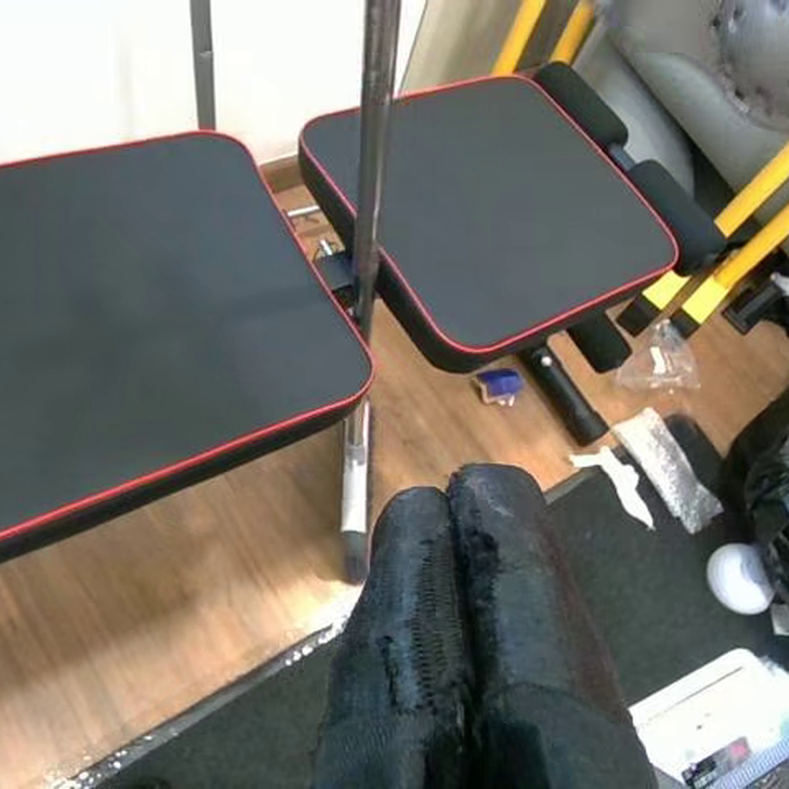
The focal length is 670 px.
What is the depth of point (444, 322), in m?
0.51
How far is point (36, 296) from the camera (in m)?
0.43
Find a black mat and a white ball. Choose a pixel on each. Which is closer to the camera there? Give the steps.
Black mat: at (212, 750), depth ≈ 72.4 cm
White ball: at (742, 577), depth ≈ 93.2 cm
Depths: 72.4 < 93.2
Closer to the camera: black mat
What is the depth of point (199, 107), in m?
0.74
